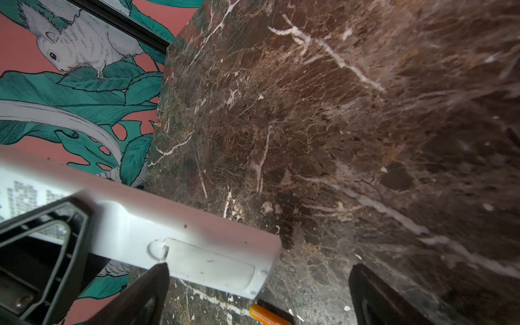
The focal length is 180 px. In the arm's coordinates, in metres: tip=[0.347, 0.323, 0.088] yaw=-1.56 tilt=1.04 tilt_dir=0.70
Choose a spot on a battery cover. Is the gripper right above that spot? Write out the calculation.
Battery cover: pixel (210, 264)
Spot straight below the gripper: (323, 255)
Offset right in the picture ≈ -0.039 m
Offset up in the picture ≈ -0.001 m
Picture right, in the arm's axes = (cos(yaw), sin(yaw)) = (cos(-1.56), sin(-1.56)) = (0.011, -1.000)
Picture up, in the arm's axes = (-sin(yaw), cos(yaw)) = (1.000, 0.011)
Move = offset right * picture right + offset up * picture up = -0.039 * (0.011, -1.000) + (-0.001) * (1.000, 0.011) = (-0.001, 0.039) m
Goal = tip + move = (0.347, 0.323) + (-0.001, 0.039) = (0.346, 0.362) m
Distance to move = sqrt((-0.001)^2 + 0.039^2) = 0.039 m
Lined up (within 0.02 m)? 0.039 >= 0.02, so no
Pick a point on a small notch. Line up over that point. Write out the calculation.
Small notch: pixel (157, 249)
Spot straight below the gripper: (323, 255)
Offset right in the picture ≈ -0.058 m
Offset up in the picture ≈ 0.009 m
Picture right, in the arm's axes = (cos(yaw), sin(yaw)) = (cos(-1.56), sin(-1.56)) = (0.011, -1.000)
Picture up, in the arm's axes = (-sin(yaw), cos(yaw)) = (1.000, 0.011)
Move = offset right * picture right + offset up * picture up = -0.058 * (0.011, -1.000) + 0.009 * (1.000, 0.011) = (0.008, 0.058) m
Goal = tip + move = (0.347, 0.323) + (0.008, 0.058) = (0.355, 0.381) m
Distance to move = sqrt(0.008^2 + 0.058^2) = 0.059 m
Already lined up (within 0.02 m)? 0.059 >= 0.02, so no
